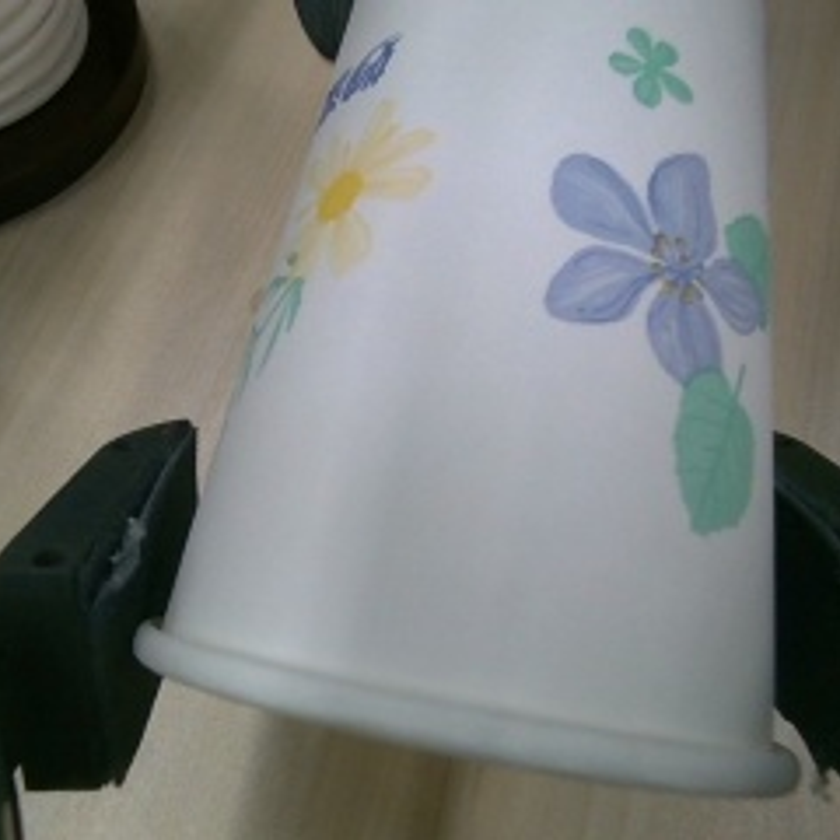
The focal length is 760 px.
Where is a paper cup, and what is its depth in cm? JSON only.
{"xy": [477, 586], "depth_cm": 4.9}
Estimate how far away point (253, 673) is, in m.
0.052
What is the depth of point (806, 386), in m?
0.163
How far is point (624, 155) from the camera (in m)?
0.061
